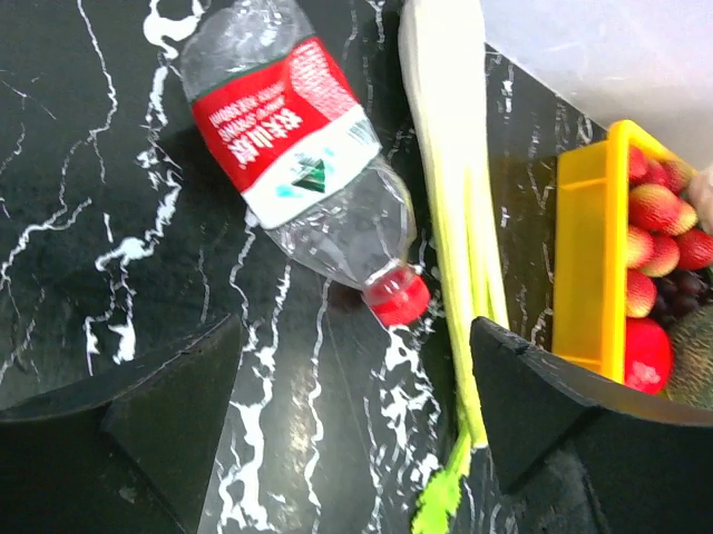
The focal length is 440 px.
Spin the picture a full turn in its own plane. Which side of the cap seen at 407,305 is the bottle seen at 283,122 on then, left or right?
left
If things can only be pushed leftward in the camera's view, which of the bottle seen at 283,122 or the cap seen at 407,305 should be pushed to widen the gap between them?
the bottle
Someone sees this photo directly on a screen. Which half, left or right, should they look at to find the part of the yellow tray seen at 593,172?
right
